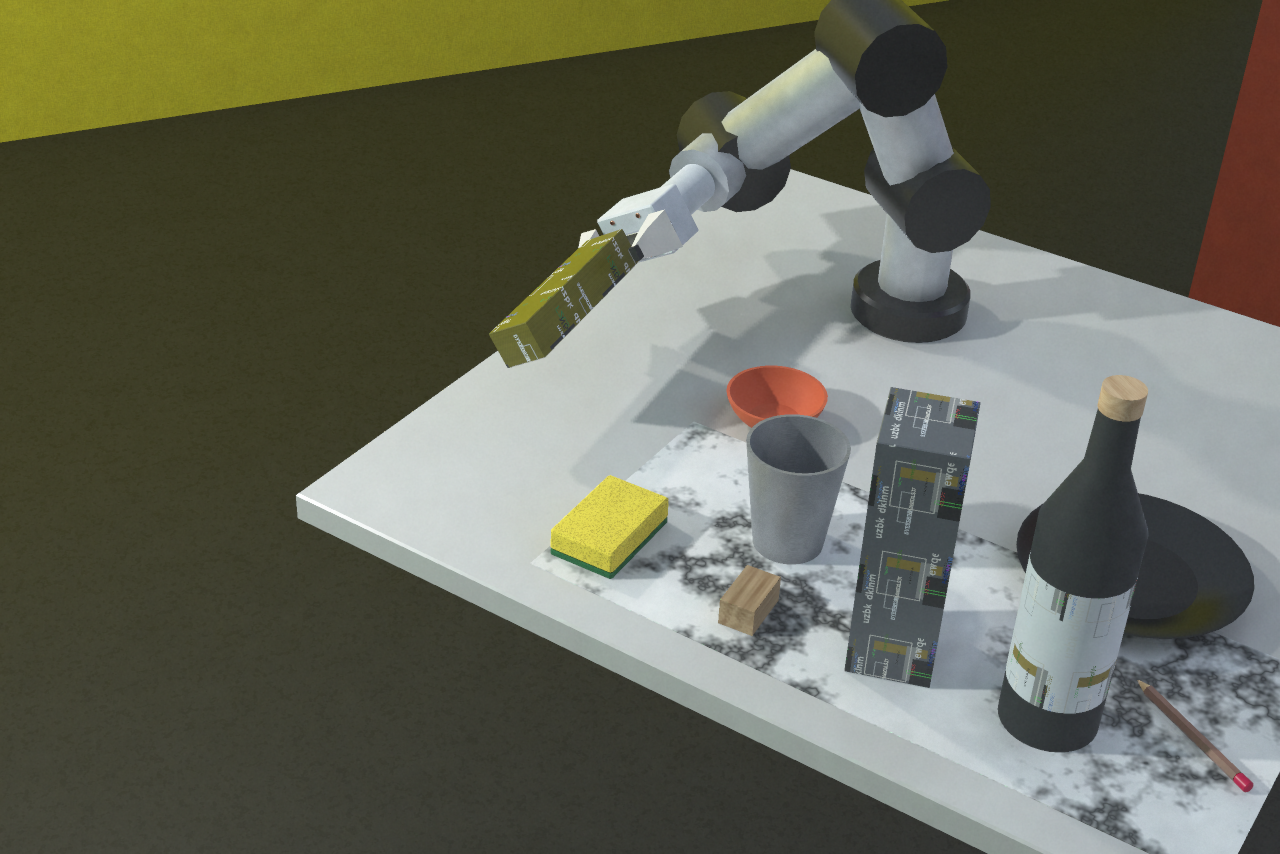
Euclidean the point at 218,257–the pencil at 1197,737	2.67 m
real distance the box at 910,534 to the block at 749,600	0.17 m
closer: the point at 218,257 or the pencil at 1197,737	The pencil at 1197,737
